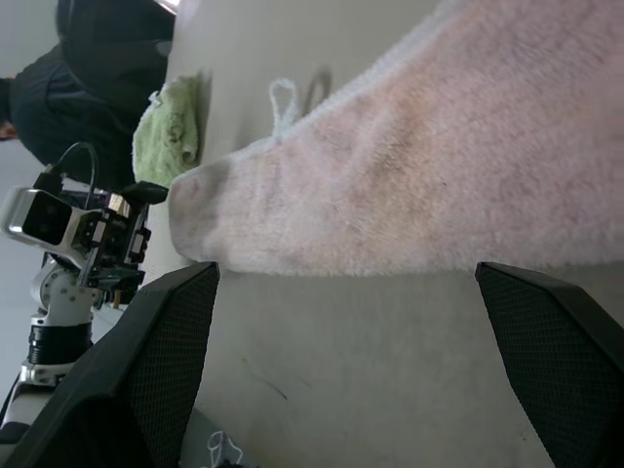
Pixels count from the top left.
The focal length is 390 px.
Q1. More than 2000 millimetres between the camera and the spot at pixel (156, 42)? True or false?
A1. false

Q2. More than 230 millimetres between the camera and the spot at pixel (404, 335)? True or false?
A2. false

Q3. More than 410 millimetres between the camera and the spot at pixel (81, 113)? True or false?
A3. true

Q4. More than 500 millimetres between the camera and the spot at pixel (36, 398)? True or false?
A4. false

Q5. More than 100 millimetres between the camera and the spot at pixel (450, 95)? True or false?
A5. true

